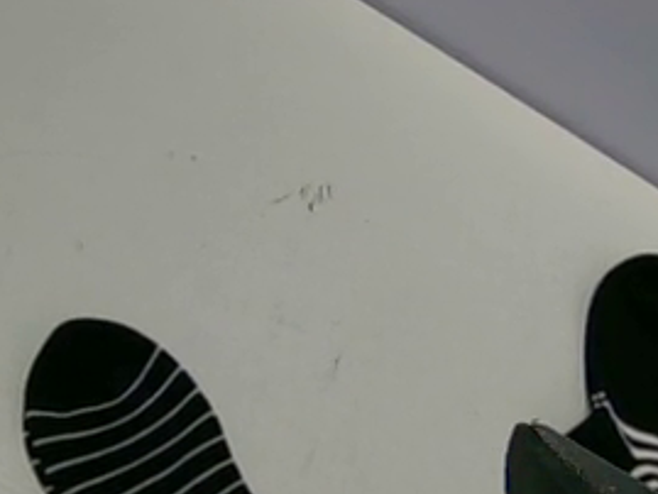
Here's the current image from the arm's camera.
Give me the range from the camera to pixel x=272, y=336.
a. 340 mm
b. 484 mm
b

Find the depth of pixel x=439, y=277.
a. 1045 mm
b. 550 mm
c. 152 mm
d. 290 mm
b

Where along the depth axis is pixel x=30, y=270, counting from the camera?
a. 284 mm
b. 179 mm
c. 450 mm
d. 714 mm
c

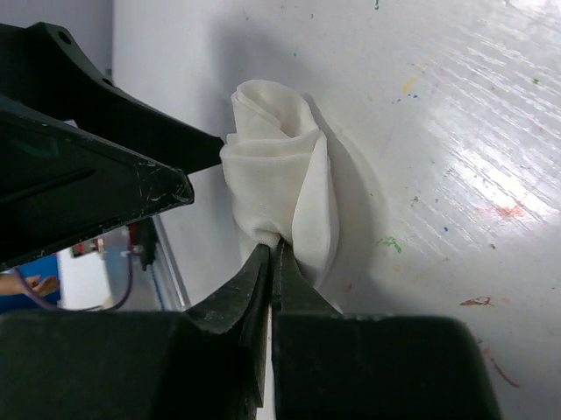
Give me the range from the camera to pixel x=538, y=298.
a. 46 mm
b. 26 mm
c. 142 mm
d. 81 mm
d

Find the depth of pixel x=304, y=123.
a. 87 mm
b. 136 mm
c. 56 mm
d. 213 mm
b

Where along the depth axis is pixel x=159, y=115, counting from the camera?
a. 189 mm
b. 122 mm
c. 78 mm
a

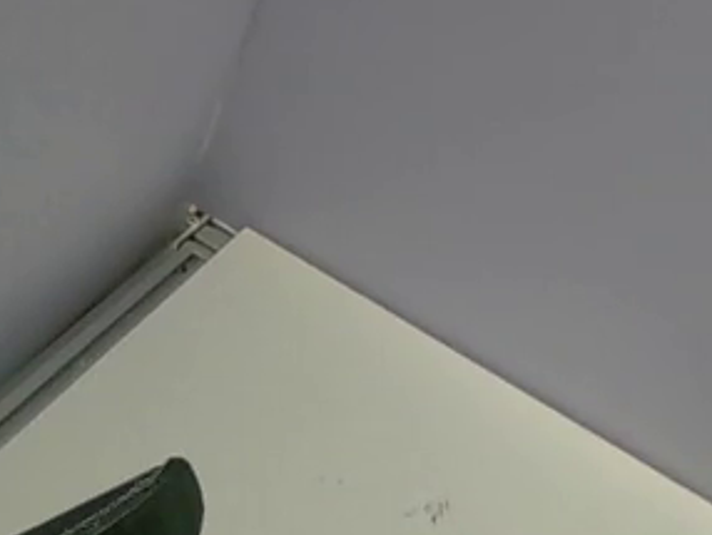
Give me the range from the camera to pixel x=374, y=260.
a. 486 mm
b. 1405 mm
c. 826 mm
c

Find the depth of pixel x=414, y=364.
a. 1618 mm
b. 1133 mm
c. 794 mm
c

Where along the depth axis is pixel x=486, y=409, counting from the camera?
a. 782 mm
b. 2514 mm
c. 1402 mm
a

